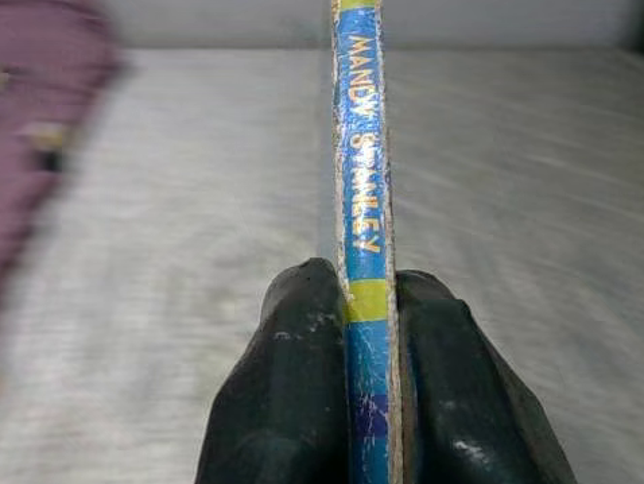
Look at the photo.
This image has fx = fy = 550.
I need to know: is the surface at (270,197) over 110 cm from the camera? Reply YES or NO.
NO

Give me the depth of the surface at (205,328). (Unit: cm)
56.6

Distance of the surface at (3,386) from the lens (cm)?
50.3

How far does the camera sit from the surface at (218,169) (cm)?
83.1

